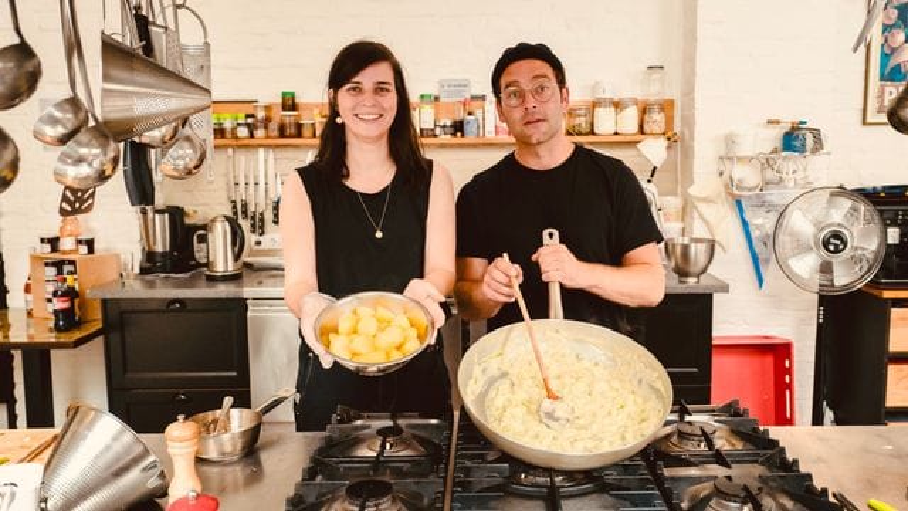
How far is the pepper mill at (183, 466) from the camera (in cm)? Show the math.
Endpoints: (180, 415), (184, 496)
Physical size ≈ 14.1 cm
Size in the image = √((184 - 180)² + (496 - 415)²) = 81 px
Focal length ≈ 700 px
Distance = focal length · physical size / size in the image = 700 · 14.1 / 81 = 121.9 cm
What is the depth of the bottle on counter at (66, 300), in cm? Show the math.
Endpoints: (63, 276), (67, 331)
Physical size ≈ 25.1 cm
Size in the image = √((67 - 63)² + (331 - 276)²) = 55 px
Distance = focal length · physical size / size in the image = 700 · 25.1 / 55 = 319.5 cm
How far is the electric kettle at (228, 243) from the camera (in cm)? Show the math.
Endpoints: (225, 214), (225, 279)
Physical size ≈ 31.5 cm
Size in the image = 279 - 214 = 65 px
Distance = focal length · physical size / size in the image = 700 · 31.5 / 65 = 339.2 cm
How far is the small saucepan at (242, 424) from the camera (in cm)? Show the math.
Endpoints: (190, 420), (296, 393)
Physical size ≈ 22.5 cm
Size in the image = √((296 - 190)² + (420 - 393)²) = 109 px
Distance = focal length · physical size / size in the image = 700 · 22.5 / 109 = 144.5 cm
